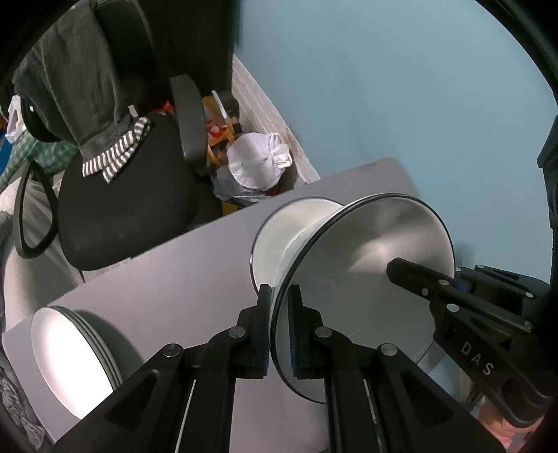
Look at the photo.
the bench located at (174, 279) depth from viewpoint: 22.6 centimetres
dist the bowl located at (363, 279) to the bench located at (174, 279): 20.0 centimetres
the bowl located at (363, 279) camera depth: 14.0 centimetres
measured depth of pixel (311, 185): 27.8 centimetres
